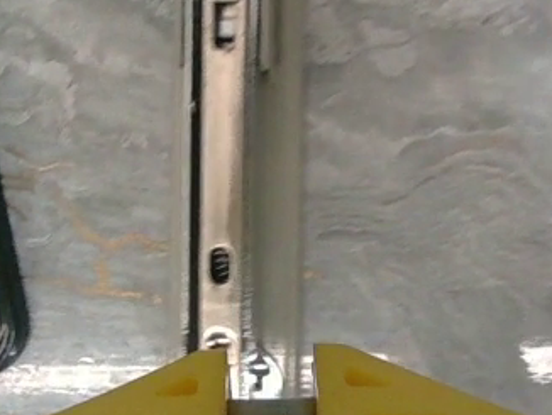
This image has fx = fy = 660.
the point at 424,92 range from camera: 6.6 inches.
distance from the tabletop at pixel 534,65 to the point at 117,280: 5.0 inches.
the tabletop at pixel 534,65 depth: 6.5 inches.
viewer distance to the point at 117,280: 7.5 inches.
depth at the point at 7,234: 7.5 inches.
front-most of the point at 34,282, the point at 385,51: The point at 385,51.
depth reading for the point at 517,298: 7.1 inches.
